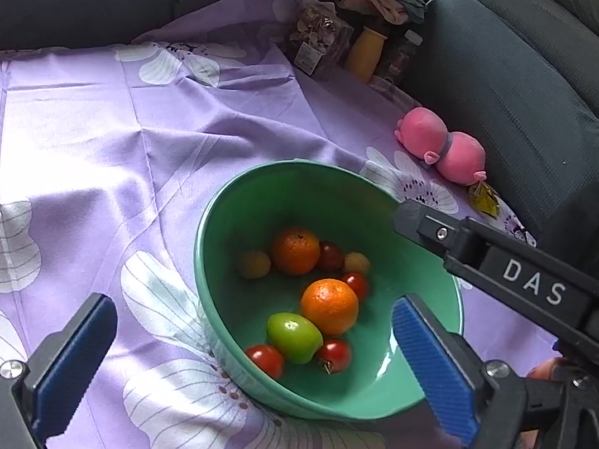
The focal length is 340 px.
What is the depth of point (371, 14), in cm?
63.4
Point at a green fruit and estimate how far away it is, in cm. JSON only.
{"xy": [292, 333], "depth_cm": 22.3}
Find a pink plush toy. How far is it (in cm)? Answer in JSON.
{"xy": [457, 155], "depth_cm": 50.2}
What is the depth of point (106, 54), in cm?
44.2
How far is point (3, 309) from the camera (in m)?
0.192
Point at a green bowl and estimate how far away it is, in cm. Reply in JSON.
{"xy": [320, 197], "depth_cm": 29.8}
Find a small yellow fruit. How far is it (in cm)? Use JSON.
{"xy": [252, 265], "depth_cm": 26.9}
